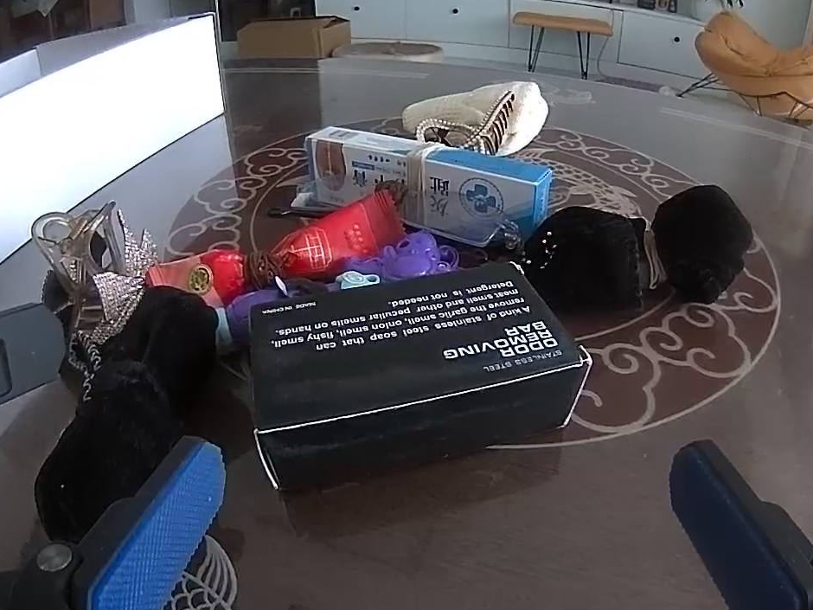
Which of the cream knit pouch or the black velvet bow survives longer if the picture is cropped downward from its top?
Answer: the black velvet bow
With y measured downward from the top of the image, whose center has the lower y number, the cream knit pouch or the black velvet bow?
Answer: the cream knit pouch
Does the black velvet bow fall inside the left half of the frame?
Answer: no
